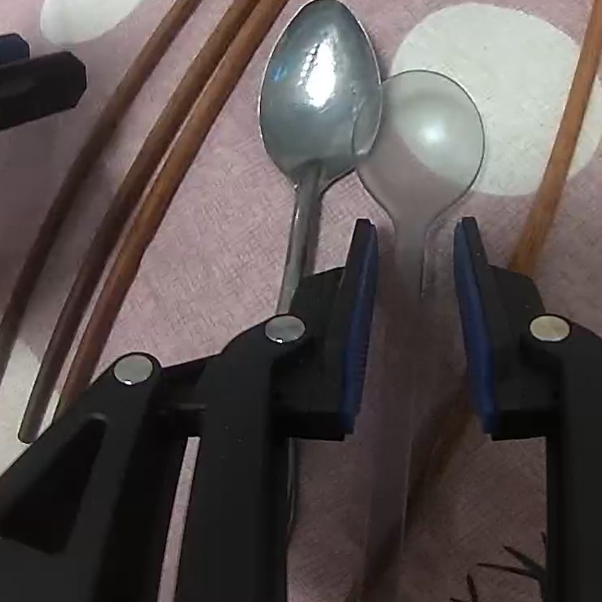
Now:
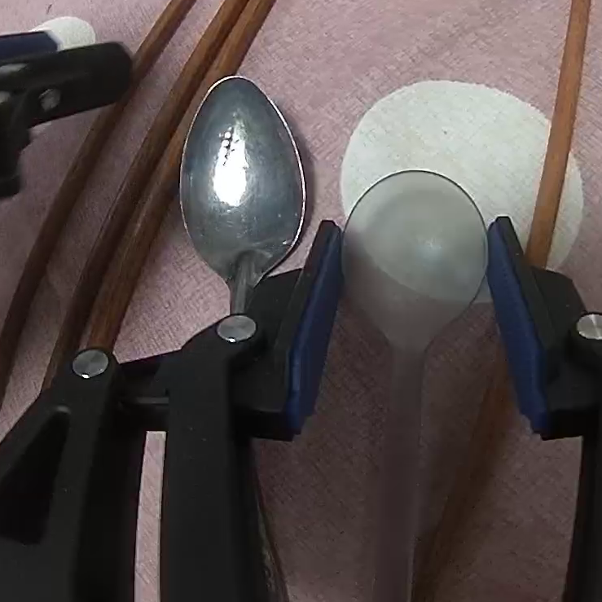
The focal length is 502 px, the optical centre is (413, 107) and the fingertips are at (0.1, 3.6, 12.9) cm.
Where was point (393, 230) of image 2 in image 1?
[412, 114]
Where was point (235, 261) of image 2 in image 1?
[303, 168]
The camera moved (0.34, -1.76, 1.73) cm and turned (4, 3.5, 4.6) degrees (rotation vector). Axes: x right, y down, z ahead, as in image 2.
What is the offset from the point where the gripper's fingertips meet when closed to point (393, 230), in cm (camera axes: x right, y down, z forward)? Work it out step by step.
Same point in image 1: (412, 114)
Lens distortion: small
With the camera's turn undone = (412, 114) rotated by (-4, -3.5, -4.6) degrees = (383, 150)
Shift in y = 150 - 230 = -80 px
Pixels from centre = 150 - 107 = 43 px
Depth = (focal length · move down - pixels from centre · move ahead) / shift = (502 · (-1.76) - 43 · 1.73) / (-80) = (-883.52 - 74.39) / (-80) = -957.91 / (-80) = 12.0 cm
Right of the camera = (x - centre x) · depth / focal length = (393 - 413) · 12.0 / 502 = -0.5 cm
Down from the camera = (y - centre y) · depth / focal length = (230 - 107) · 12.0 / 502 = 2.9 cm
Offset = (right, down, depth) - fingertips = (-0.5, 2.9, 12.0) - (0.1, 3.6, 12.9) = (-0.6, -0.7, -0.9) cm
Between the fingers? yes
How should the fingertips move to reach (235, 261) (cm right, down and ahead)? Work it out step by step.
Same point in image 1: (303, 168)
Lens distortion: too large to triangulate
Estimated depth ≈ 12.3 cm
Right of the camera ≈ -4.7 cm
Down from the camera ≈ 4.1 cm
Offset = (right, down, depth) - fingertips = (-4.7, 4.1, 12.3) - (0.1, 3.6, 12.9) = (-4.8, 0.5, -0.6) cm
Between the fingers? maybe
